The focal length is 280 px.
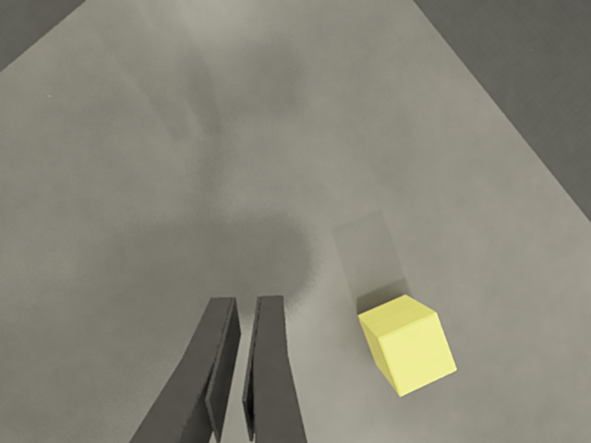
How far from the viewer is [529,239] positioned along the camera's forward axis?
192 mm

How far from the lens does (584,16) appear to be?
122.6cm

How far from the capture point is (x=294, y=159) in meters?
0.17

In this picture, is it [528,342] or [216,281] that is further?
[528,342]

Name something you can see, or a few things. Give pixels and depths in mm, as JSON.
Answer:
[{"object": "cube", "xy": [407, 343], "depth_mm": 147}]

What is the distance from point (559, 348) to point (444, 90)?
0.644ft

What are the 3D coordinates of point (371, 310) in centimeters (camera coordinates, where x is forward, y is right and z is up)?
(17.8, 4.9, -5.7)

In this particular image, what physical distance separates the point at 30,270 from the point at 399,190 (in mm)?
224

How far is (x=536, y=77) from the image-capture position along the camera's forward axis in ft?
3.97

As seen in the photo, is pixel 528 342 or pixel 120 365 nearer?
pixel 120 365

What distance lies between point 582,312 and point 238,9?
1.004 feet

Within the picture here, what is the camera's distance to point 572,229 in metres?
0.20

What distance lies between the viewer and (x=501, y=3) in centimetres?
118.1

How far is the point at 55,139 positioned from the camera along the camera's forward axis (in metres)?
0.16

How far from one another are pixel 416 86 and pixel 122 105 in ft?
0.59

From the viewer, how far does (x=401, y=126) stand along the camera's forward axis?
7.06 inches

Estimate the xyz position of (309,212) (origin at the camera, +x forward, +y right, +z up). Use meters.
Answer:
(0.174, 0.009, 0.005)
